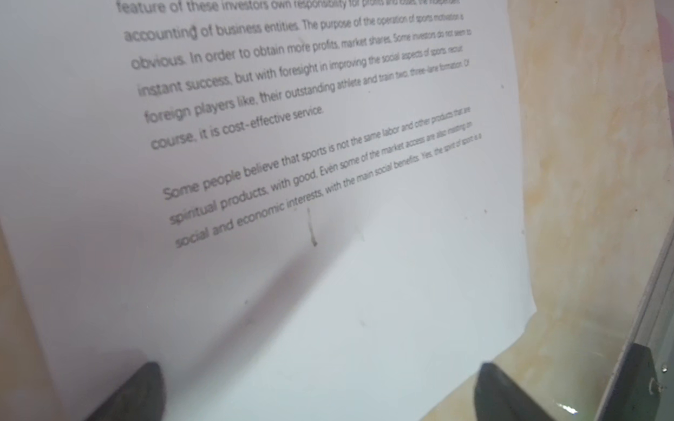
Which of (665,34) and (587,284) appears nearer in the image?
(587,284)

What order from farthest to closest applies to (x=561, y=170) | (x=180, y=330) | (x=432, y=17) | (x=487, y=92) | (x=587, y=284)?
1. (x=587, y=284)
2. (x=561, y=170)
3. (x=487, y=92)
4. (x=432, y=17)
5. (x=180, y=330)

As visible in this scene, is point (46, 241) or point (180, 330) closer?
point (46, 241)

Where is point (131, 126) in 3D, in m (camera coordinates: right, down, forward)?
(-0.051, -0.020, 0.086)

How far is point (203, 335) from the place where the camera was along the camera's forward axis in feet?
0.343

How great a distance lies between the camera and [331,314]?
131 mm

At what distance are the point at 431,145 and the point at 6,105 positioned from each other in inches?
5.36

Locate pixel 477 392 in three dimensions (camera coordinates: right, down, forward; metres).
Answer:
(0.036, 0.043, 0.100)

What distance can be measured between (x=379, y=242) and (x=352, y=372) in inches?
1.79

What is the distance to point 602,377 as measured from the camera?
11.49 inches

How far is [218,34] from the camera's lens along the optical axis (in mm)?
95

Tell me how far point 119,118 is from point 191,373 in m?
0.067

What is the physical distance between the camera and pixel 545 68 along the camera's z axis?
203mm

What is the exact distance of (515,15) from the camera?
181mm

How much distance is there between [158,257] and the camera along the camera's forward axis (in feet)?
0.310

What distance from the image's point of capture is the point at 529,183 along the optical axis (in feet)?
0.669

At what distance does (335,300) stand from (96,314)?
73 mm

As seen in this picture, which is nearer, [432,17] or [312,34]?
[312,34]

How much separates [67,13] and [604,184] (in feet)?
1.020

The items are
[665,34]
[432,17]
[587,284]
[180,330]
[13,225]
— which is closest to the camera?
[13,225]

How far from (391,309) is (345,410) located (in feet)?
0.124

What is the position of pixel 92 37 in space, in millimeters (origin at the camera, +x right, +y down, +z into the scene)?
(-57, -38, 79)

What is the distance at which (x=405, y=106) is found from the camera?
0.464 ft
